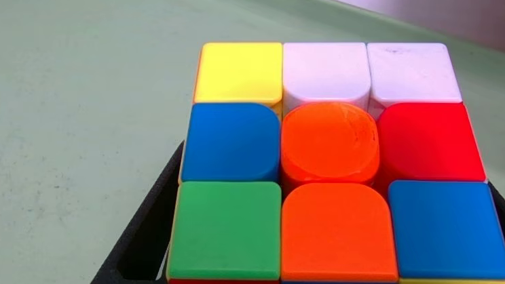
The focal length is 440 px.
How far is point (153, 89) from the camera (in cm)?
17.6
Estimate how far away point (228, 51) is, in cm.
9.7
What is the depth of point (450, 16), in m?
0.193
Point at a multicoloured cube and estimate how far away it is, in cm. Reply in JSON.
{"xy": [337, 257], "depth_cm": 7.1}
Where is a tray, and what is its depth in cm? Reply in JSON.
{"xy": [26, 24], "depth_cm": 20.4}
